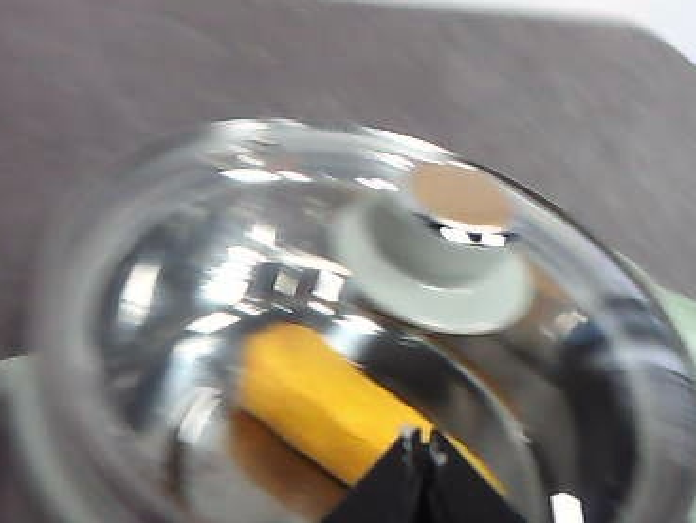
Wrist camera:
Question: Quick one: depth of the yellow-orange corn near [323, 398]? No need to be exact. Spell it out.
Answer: Thirty-six centimetres

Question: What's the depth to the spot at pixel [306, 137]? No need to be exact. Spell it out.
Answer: Thirty-eight centimetres

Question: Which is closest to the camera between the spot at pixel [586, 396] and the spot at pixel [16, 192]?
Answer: The spot at pixel [586, 396]

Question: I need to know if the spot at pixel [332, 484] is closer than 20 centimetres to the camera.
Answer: No

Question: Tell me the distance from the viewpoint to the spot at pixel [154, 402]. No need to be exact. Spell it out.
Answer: Thirty-seven centimetres

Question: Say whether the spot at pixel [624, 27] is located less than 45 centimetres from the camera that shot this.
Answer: No

